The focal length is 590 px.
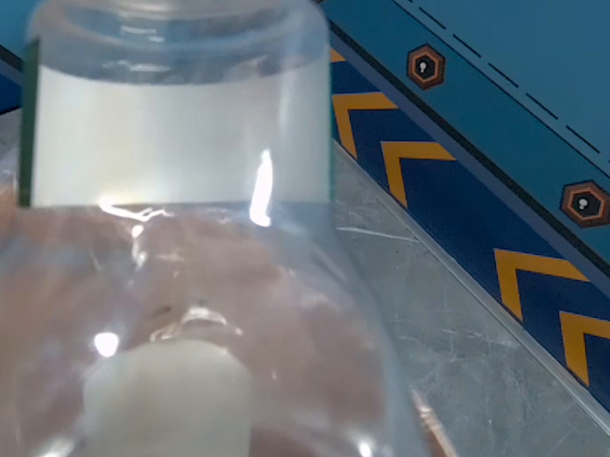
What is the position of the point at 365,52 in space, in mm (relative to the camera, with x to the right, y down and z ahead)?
(65, -193, 695)

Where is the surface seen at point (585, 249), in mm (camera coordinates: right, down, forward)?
(264, 16, 641)

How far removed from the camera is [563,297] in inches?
26.61

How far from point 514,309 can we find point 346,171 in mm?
234

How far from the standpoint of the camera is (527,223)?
26.19 inches

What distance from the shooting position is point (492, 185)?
0.670m

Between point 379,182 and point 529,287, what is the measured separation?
0.193 meters

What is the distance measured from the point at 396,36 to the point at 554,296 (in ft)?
0.997

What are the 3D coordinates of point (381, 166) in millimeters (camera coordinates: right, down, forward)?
(86, -73, 749)

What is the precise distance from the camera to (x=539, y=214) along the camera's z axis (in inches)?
25.68

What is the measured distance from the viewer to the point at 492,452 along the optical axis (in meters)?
0.551

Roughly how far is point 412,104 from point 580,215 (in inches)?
7.59

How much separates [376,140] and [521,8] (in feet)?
0.711

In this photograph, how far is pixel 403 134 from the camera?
710mm

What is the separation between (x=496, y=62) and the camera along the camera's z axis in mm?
614

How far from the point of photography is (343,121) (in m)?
0.755

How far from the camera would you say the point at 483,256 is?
71.4 cm
